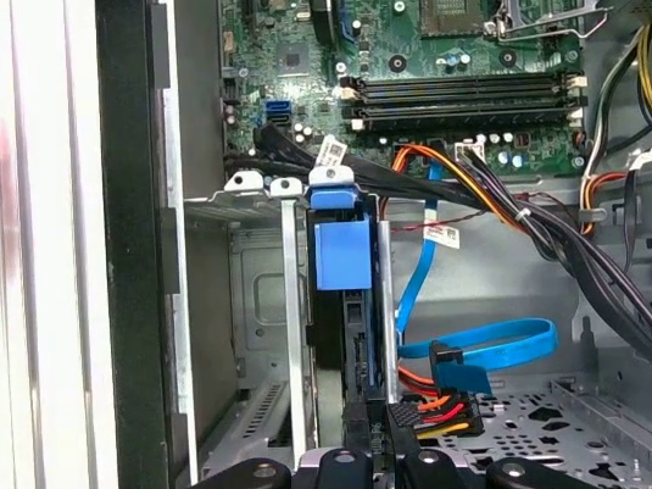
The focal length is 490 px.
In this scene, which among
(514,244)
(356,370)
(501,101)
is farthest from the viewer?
(514,244)

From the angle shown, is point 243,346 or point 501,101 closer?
point 501,101

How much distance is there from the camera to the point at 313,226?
0.191 m

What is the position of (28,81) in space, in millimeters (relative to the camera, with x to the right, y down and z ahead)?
(-219, -121, 362)

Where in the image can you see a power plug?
(434, 410)

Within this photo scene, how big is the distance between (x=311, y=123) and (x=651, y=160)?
0.204m

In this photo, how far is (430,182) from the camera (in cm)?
27.6

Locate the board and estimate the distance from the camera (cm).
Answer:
(447, 15), 32.3 cm

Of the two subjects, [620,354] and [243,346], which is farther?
[243,346]

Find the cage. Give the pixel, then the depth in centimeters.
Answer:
(291, 345), 19.3 centimeters

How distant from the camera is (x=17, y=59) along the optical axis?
0.362 m

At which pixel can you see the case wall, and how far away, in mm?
(132, 248), 176 mm

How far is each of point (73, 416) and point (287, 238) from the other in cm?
27.0

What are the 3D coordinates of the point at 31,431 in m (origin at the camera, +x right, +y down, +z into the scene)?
(-0.216, 0.137, 0.361)

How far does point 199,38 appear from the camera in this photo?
28.1cm

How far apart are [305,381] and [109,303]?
0.079 m

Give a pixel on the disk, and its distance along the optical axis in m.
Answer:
(340, 253), 0.188 m

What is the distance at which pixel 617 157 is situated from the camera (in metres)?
0.325

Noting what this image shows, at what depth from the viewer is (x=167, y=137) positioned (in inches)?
7.16

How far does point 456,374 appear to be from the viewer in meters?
0.207

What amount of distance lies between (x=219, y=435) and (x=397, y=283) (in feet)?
0.525

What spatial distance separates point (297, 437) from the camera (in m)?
0.193

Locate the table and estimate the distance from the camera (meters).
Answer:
[33, 309], 0.362 meters
